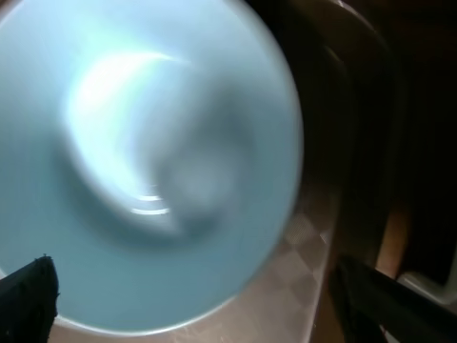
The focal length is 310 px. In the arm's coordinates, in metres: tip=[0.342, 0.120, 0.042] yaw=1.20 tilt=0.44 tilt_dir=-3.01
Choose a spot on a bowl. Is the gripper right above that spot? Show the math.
Bowl: at (127, 139)
Spot straight below the gripper: (210, 242)
Gap right in the image: about -0.042 m
Gap up in the image: about 0.047 m
Image right, in the arm's axes = (cos(yaw), sin(yaw)) = (cos(1.20), sin(1.20)) = (0.362, 0.932)
Image up, in the arm's axes = (-sin(yaw), cos(yaw)) = (-0.932, 0.362)
Move = gap right * image right + gap up * image up = -0.042 * (0.362, 0.932) + 0.047 * (-0.932, 0.362) = (-0.059, -0.022) m
Goal = tip + move = (0.342, 0.120) + (-0.059, -0.022) = (0.283, 0.098) m
Distance to move = sqrt((-0.059)^2 + (-0.022)^2) = 0.063 m
Lined up (within 0.02 m)? 0.063 >= 0.02, so no
